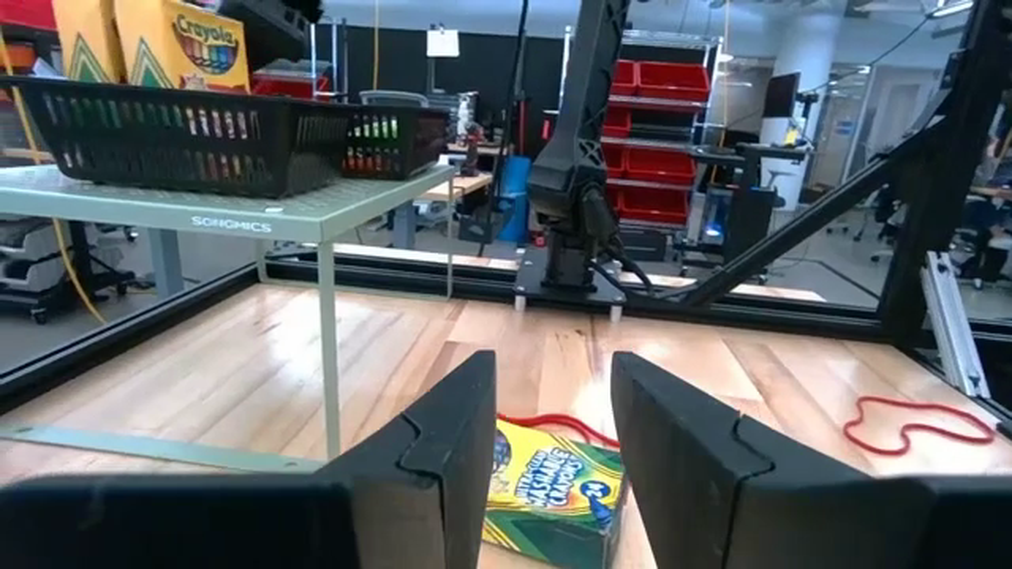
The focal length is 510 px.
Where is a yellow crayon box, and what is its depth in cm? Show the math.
Pixel: (184, 45)
Endpoints: (122, 45), (244, 45)
Apparent size = 244 - 122 = 122 px
Actual size: about 7.3 cm
Distance = focal length * actual size / apparent size = 510 * 7.3 / 122 = 30.5 cm
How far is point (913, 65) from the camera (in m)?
3.717
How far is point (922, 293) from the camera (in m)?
0.530
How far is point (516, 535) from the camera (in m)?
0.250
